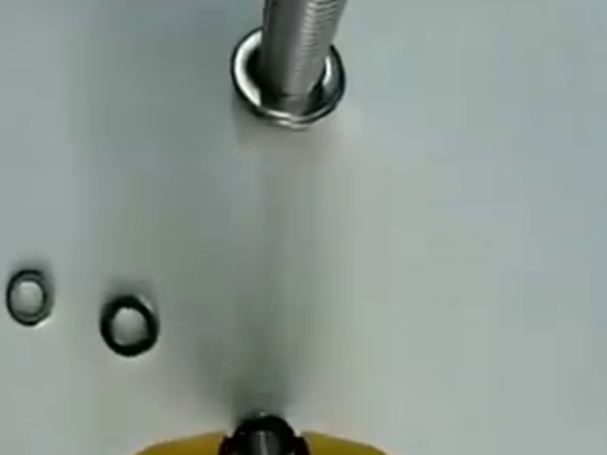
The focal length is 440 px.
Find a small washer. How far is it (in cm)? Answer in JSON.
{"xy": [130, 324], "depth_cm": 13.4}
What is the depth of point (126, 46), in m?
0.150
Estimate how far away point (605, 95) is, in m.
0.152
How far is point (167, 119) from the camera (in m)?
0.145
